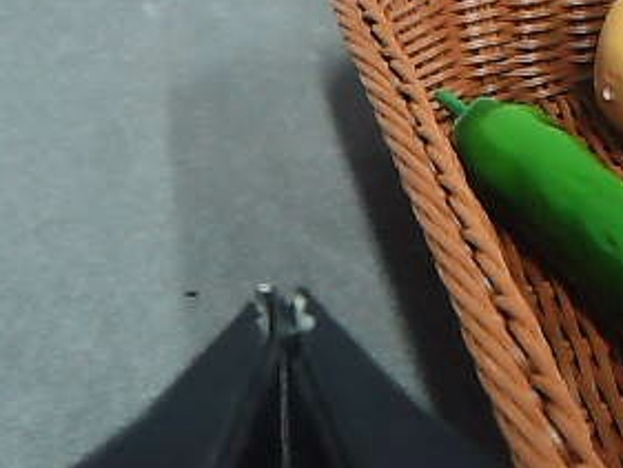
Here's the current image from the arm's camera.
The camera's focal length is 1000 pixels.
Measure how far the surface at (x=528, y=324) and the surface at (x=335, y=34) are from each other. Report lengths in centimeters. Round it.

24

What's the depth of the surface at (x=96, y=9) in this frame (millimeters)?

453

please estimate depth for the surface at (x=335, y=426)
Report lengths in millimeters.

95

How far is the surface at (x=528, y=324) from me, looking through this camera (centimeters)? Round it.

21

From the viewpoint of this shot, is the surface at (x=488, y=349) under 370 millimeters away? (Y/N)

Y

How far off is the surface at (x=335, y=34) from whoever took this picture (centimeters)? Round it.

43

